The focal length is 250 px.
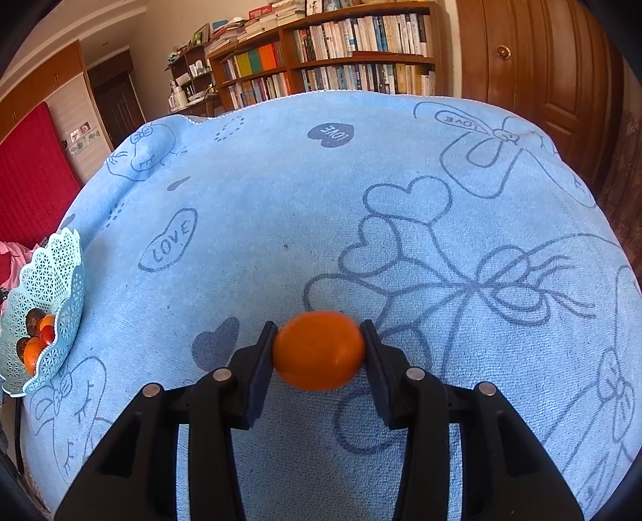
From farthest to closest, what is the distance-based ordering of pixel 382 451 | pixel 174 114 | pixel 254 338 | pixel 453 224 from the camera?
1. pixel 174 114
2. pixel 453 224
3. pixel 254 338
4. pixel 382 451

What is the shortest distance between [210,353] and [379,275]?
0.369ft

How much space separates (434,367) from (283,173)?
0.712 feet

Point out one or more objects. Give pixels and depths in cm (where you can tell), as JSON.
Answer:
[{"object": "basket", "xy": [52, 277]}, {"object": "orange fruit", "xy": [319, 350], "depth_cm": 9.5}, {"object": "blue towel", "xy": [321, 200], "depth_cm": 19.9}]

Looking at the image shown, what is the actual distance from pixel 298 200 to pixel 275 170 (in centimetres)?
6.7

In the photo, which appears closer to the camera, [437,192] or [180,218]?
[437,192]

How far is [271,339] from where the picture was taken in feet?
0.334

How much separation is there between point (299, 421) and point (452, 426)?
0.241ft

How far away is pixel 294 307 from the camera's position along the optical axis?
0.143 m

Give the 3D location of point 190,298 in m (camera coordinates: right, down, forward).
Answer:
(-0.092, 0.025, 0.160)

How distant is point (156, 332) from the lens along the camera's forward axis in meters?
0.145

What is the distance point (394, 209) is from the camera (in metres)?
0.178

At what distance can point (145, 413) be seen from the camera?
50 mm

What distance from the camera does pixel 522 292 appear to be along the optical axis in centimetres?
11.7

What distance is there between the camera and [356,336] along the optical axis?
10.0 cm

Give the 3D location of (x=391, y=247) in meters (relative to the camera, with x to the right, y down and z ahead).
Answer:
(0.048, -0.011, 0.157)

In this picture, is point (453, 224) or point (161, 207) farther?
point (161, 207)

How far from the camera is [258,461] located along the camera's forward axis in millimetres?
88
